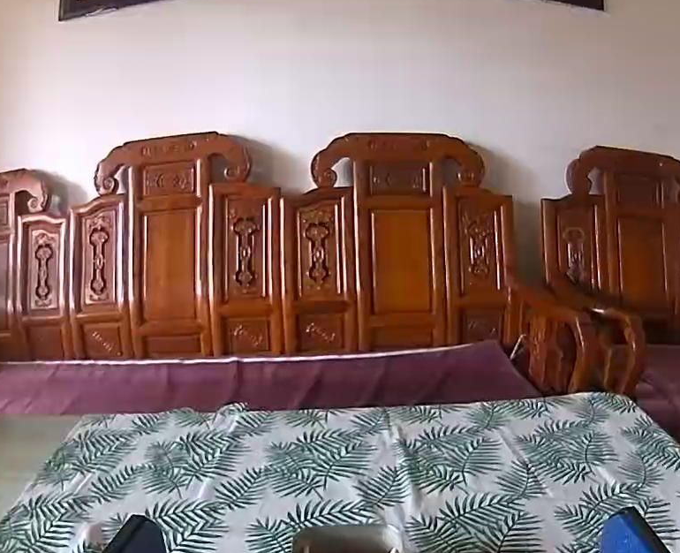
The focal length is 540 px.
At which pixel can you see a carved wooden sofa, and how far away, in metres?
(245, 268), 1.631 metres

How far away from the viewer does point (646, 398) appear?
44.39 inches

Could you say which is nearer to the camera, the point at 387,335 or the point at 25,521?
the point at 25,521

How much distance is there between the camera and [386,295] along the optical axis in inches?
63.96

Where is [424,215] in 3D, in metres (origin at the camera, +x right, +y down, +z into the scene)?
(0.252, -0.186, 1.628)

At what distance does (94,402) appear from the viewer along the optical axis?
4.198 feet

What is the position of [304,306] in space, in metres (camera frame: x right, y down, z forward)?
(-0.107, 0.087, 1.623)

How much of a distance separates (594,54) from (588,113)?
0.709 feet

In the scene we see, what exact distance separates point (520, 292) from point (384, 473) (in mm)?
880

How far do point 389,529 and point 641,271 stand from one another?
4.753ft

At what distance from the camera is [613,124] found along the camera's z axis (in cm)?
162.7

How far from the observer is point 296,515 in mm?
671

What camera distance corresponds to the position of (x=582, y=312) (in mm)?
1102

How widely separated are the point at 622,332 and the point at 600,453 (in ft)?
1.466

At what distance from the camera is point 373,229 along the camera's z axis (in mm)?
1631

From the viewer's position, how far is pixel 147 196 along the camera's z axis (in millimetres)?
1636

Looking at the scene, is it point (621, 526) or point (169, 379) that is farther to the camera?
point (169, 379)
